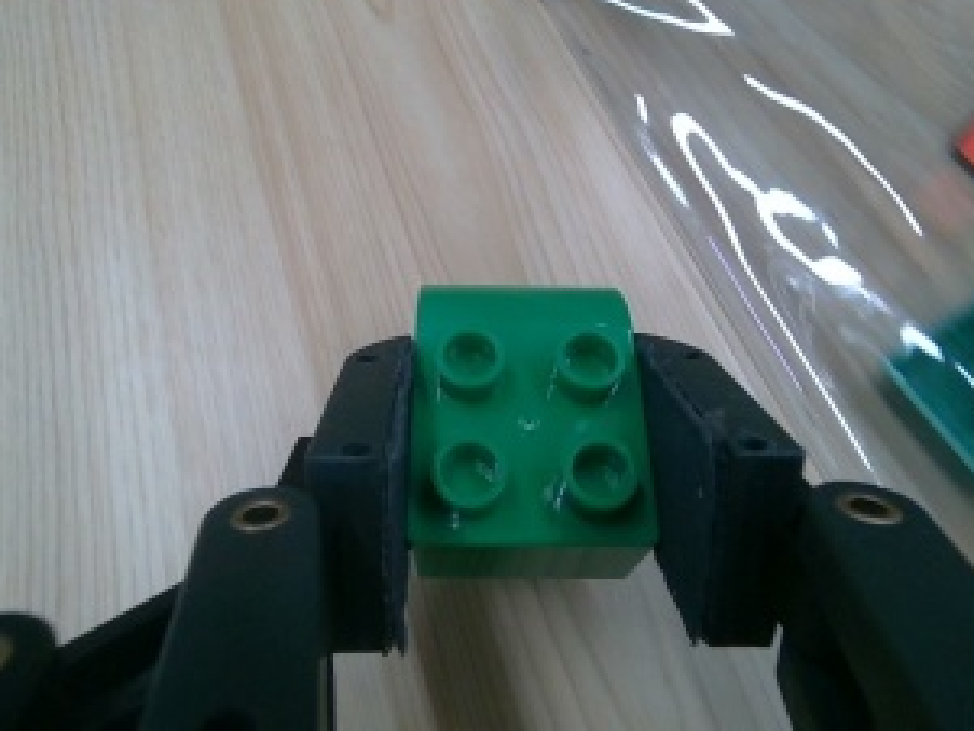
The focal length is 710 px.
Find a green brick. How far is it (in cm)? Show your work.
Location: (529, 470)
Edge pixels: (532, 289), (532, 574)
Span in pixels = 574 - 289 = 285 px
Actual span: about 3.8 cm
Depth = focal length * actual span / span in pixels = 710 * 3.8 / 285 = 9.5 cm
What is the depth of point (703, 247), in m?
0.157
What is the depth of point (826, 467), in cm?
13.3
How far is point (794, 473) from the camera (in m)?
0.069
